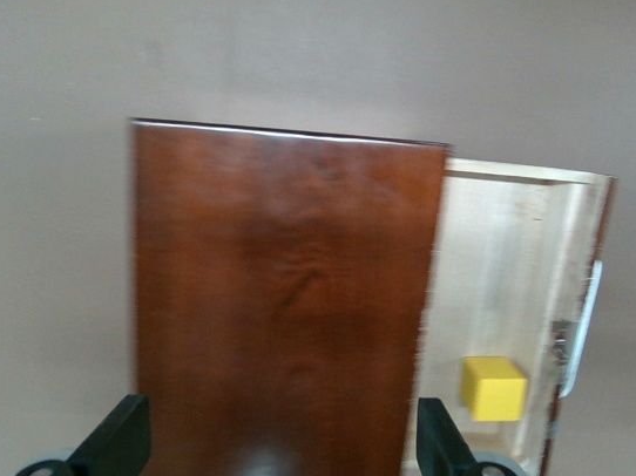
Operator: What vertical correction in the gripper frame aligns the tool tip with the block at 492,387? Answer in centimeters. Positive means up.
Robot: -11.8
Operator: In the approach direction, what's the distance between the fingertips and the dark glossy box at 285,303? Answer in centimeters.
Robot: 22.8
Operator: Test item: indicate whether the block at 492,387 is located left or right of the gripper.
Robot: right
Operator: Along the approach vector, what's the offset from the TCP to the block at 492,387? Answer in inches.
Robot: 11.4
